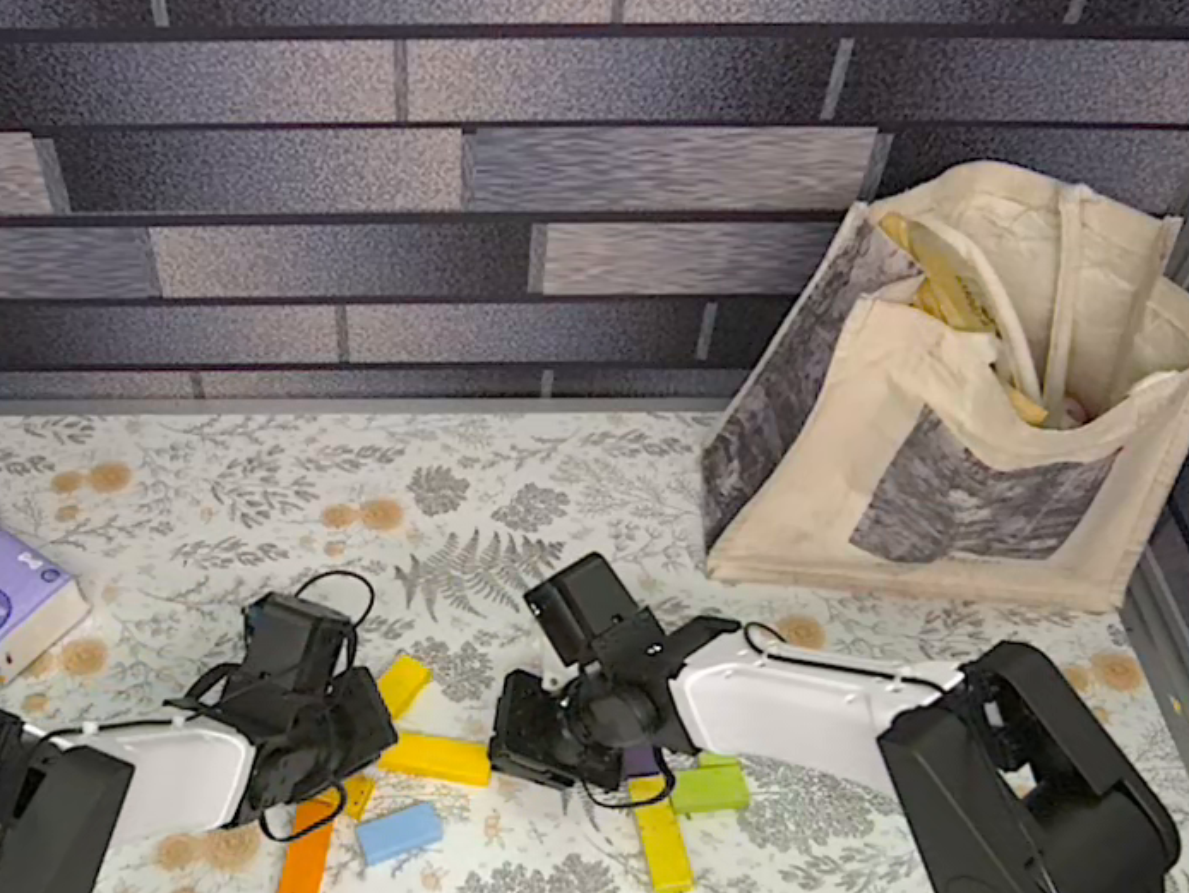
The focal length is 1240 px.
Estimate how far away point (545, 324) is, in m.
1.211
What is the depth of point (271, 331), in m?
1.213
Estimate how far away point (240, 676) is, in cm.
80.0
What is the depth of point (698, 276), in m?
1.168
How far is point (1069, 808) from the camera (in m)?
0.561
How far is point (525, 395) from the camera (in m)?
1.272
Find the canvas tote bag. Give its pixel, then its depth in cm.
(961, 381), 88.9 cm
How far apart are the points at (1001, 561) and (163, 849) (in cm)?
71.2
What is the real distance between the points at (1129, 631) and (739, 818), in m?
0.412
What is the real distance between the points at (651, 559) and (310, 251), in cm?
42.0
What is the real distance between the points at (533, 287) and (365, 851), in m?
0.547
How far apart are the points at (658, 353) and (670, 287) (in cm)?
8.5
